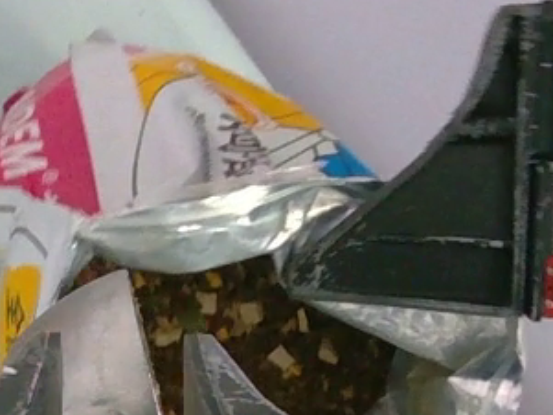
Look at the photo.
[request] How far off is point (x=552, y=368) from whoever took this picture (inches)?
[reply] 31.5
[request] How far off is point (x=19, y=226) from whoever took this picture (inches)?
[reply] 13.0
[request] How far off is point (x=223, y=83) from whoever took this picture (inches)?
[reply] 16.5
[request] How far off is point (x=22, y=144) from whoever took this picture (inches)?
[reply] 15.0
